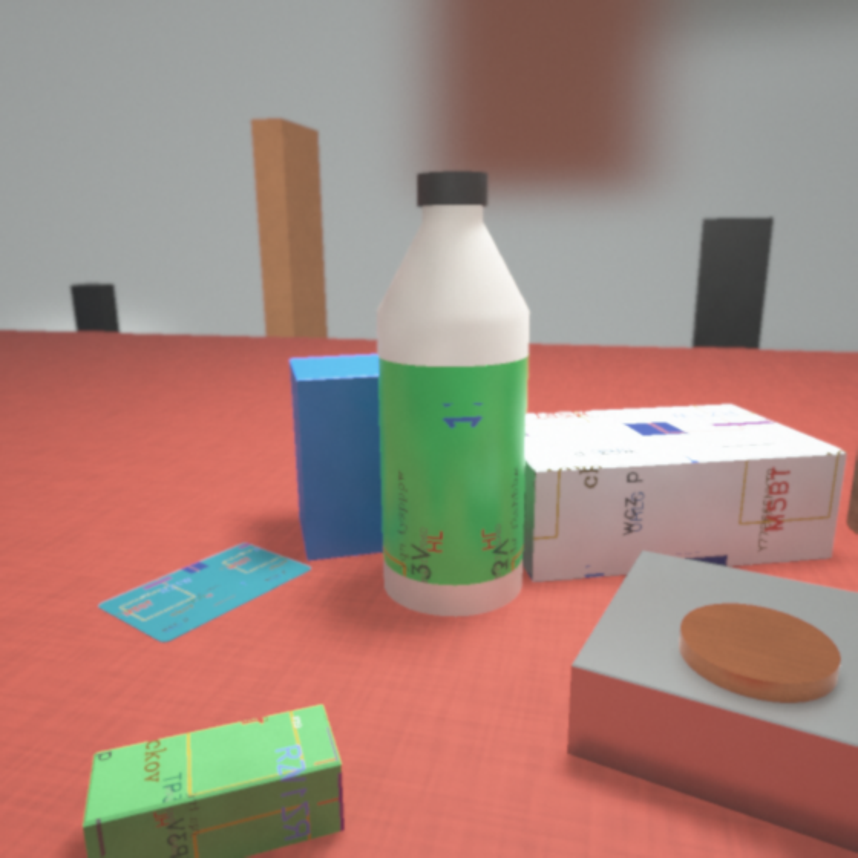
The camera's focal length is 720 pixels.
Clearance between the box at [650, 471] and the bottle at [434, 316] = 0.4cm
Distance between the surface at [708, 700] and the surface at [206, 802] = 14.1cm
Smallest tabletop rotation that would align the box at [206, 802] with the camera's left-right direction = 19 deg
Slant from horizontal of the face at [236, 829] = 90 deg
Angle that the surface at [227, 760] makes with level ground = 0 deg
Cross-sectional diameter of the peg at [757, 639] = 4.6cm
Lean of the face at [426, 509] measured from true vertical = 0 deg
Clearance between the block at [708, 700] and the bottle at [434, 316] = 5.4cm
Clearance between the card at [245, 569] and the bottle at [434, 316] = 3.9cm
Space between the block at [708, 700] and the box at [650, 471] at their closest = 4.0cm
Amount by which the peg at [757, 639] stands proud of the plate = 0.7cm
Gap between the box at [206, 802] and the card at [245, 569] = 9.4cm
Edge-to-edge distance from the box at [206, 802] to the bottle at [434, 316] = 10.0cm
